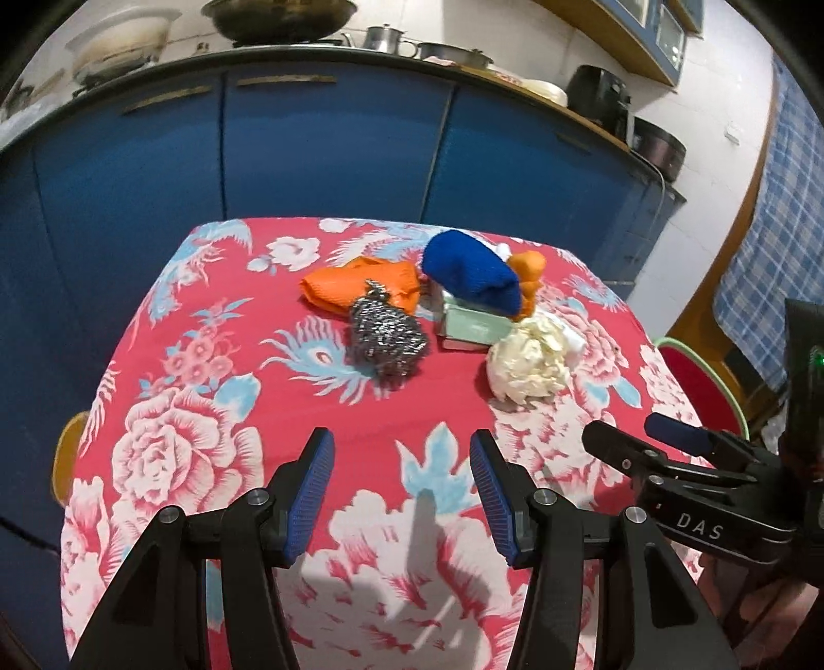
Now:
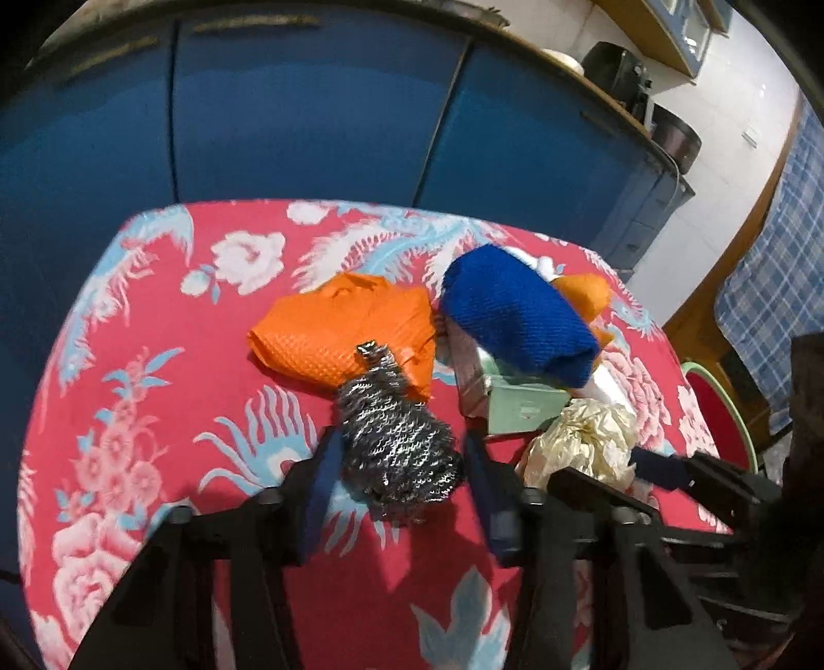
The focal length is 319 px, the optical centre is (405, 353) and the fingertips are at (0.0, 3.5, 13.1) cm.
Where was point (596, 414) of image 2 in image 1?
[536, 322]
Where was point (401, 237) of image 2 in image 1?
[401, 240]
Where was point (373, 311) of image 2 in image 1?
[377, 271]
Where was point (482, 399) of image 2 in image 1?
[444, 317]
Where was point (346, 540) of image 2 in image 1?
[354, 396]
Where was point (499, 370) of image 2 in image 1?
[456, 302]
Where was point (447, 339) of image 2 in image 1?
[430, 296]
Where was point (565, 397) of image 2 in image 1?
[507, 322]
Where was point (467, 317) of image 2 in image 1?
[434, 270]
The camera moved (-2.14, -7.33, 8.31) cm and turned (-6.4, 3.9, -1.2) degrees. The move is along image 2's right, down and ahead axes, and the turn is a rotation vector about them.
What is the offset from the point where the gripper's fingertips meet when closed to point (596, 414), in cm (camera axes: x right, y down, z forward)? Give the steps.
Match in image 1: (536, 322)
Lens distortion: too large to triangulate
Estimated depth ~ 13.3 cm
Right of the camera ~ 9.3 cm
Down from the camera ~ 3.0 cm
Offset = (right, down, depth) - fingertips = (9.3, 3.0, 13.3) - (0.0, 3.5, 13.1) = (9.3, -0.5, 0.2) cm
Between the fingers? no
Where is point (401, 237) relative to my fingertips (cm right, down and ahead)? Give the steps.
Match in image 1: (401, 240)
Lens distortion: small
Corrected for the turn = (401, 240) rotated by (6.4, -3.9, 1.2) degrees = (381, 197)
Parallax in y = 197 - 237 = -40 px
Pixels from centre = 197 - 353 = -156 px
Depth = (focal length * move down - pixels from centre * move ahead) / parallax = (319 * (-7.33) - (-156) * 8.31) / (-40) = (-2338.27 - (-1296.36)) / (-40) = -1041.91 / (-40) = 26.0 cm
Right of the camera ~ -0.3 cm
Down from the camera ~ -9.9 cm
Offset = (right, down, depth) - fingertips = (-0.3, -9.9, 26.0) - (0.0, 3.5, 13.1) = (-0.3, -13.4, 12.9) cm
Between the fingers? no
